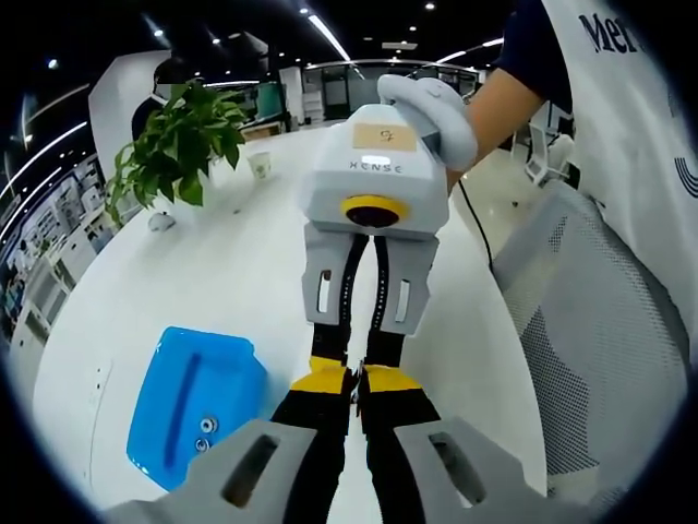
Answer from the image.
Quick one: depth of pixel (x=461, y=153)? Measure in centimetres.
8.7 cm
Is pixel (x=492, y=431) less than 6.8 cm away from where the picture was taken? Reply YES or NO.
NO
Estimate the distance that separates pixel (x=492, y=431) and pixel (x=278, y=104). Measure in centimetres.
183.4 cm
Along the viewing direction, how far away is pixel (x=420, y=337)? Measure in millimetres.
224 mm
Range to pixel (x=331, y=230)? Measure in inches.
5.5 in
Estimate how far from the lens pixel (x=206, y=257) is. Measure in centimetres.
36.1 cm
